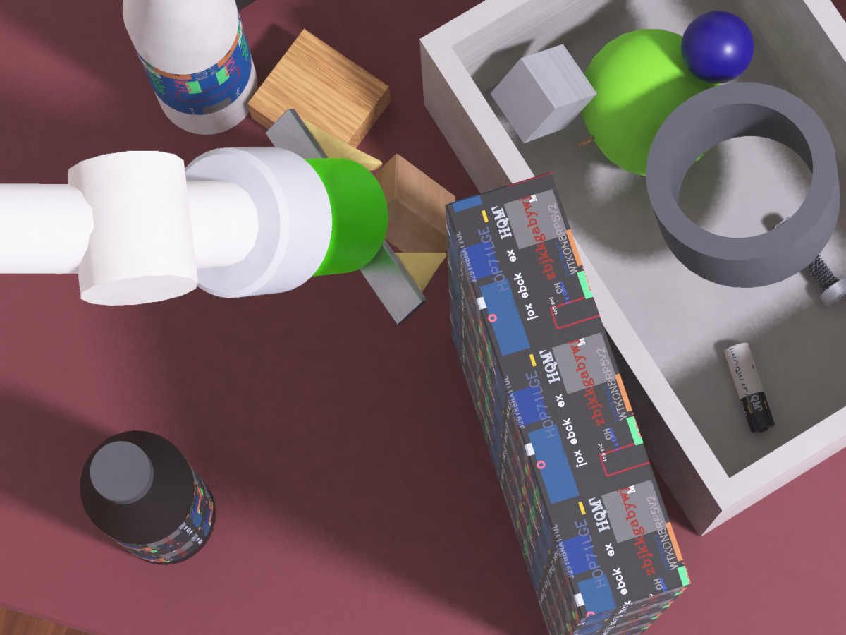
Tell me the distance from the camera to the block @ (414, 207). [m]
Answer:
Approximately 1.24 metres.
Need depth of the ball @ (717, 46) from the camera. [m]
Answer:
Approximately 1.26 metres.
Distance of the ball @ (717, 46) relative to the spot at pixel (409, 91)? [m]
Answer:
Approximately 0.20 metres.
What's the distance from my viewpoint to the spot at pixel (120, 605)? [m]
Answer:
Approximately 1.32 metres.
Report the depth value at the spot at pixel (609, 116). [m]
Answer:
Approximately 1.29 metres.
